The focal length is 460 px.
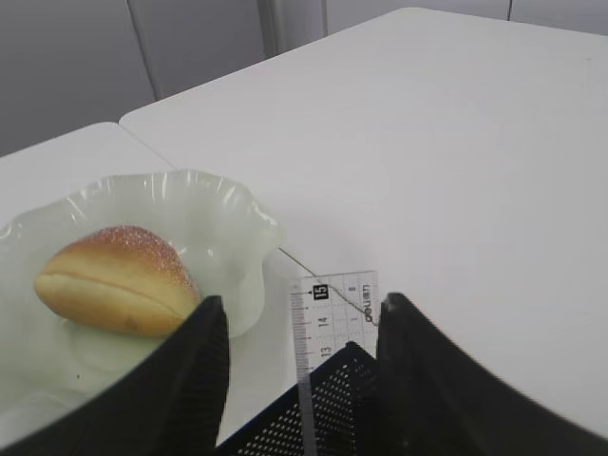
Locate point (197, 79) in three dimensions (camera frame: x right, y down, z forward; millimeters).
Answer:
(-266, -319, 1144)

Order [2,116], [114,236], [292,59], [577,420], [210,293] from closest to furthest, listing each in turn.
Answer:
[577,420] → [114,236] → [210,293] → [292,59] → [2,116]

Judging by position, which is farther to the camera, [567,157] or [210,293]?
[567,157]

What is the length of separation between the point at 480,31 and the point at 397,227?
1.678ft

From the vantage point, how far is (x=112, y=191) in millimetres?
384

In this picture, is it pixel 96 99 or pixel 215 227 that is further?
pixel 96 99

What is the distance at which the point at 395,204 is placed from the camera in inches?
16.19

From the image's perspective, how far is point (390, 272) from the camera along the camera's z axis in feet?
1.14

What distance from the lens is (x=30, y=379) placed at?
29.2 cm

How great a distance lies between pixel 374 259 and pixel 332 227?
54 millimetres

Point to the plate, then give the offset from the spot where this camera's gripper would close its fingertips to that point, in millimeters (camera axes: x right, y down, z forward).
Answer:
(229, 229), offset (-58, -10, 241)

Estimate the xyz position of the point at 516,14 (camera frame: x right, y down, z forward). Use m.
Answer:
(0.373, -0.346, 0.833)

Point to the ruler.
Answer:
[334,328]

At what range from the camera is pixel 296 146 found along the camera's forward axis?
0.52 metres

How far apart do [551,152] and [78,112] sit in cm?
95.3

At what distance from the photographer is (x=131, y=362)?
1.005 ft

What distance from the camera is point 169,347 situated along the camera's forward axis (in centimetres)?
9.1

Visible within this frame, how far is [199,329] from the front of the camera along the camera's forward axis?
9.8 centimetres

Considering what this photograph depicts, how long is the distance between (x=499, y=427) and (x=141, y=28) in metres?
1.11

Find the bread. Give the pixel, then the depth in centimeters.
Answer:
[117, 279], 28.8 centimeters
